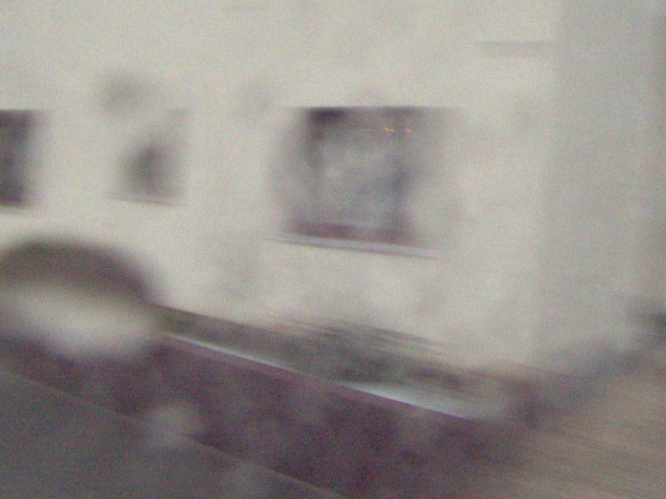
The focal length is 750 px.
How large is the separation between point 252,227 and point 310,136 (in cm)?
94

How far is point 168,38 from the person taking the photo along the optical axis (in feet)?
24.0

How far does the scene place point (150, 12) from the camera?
24.4 ft

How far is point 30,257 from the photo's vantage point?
7020 mm

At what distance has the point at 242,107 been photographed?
680cm

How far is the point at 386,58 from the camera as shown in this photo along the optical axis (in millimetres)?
6059

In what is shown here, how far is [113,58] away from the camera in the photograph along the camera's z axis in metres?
7.71

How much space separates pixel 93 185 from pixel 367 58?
3372mm

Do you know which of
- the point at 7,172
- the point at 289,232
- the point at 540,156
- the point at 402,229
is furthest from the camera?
the point at 7,172

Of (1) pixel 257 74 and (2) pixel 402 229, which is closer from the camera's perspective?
(2) pixel 402 229

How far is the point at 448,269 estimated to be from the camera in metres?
5.75

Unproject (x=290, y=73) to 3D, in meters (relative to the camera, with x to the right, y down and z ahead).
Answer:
(-0.37, -1.49, 6.54)

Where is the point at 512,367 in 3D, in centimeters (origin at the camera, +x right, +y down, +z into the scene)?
(131, 83, 545)

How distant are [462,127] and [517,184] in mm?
615

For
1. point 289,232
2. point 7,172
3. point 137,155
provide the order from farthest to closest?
point 7,172 → point 137,155 → point 289,232

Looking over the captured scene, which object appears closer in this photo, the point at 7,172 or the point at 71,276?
the point at 71,276

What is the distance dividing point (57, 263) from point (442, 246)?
3705mm

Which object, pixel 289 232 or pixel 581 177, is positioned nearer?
pixel 581 177

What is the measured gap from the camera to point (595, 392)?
21.1 ft

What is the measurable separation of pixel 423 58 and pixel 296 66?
1.23 meters

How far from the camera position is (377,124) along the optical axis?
247 inches

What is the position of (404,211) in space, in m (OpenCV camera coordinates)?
(0.60, -0.31, 6.22)

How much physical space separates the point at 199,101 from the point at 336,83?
1.51 m
